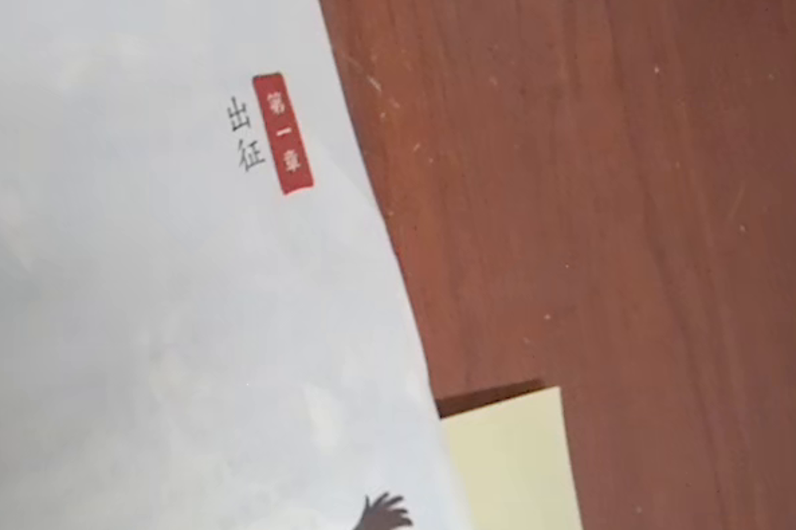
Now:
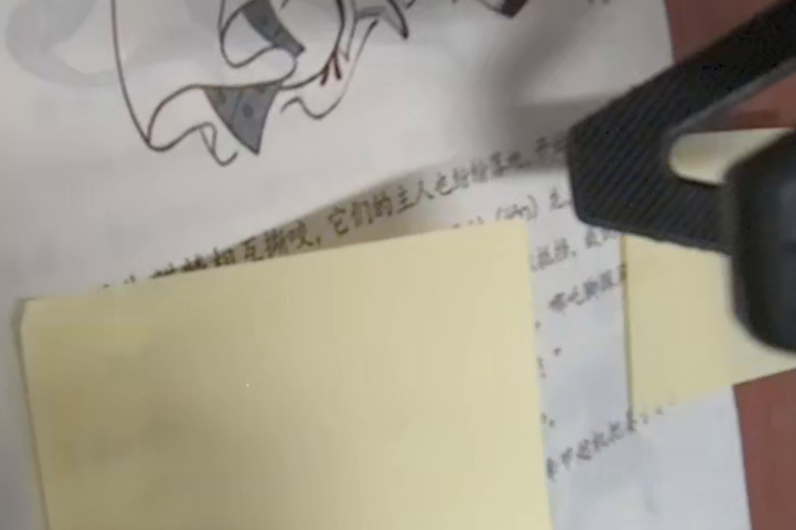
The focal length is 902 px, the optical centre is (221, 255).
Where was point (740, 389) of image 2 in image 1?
out of view
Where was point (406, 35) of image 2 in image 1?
moved
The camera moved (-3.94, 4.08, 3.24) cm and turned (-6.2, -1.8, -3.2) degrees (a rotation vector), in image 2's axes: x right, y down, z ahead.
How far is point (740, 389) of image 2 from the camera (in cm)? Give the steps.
Match in image 1: out of view, so can't triangulate
Depth ≈ 20.6 cm
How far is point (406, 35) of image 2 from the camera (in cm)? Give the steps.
Match in image 1: it moved, so can't triangulate
Depth ≈ 15.2 cm
